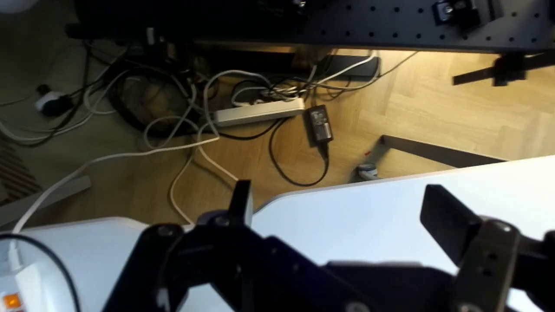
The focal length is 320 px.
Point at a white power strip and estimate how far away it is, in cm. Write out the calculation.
Pixel: (262, 112)
Endpoints: (215, 119), (304, 105)
Size in pixels = sqrt((304 - 215)**2 + (119 - 105)**2) = 90 px
Physical size ~ 31.3 cm
Distance = focal length * physical size / size in pixels = 320 * 31.3 / 90 = 111.3 cm
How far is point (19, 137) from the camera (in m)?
1.16
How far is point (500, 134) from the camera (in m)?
1.23
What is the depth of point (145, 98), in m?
1.15
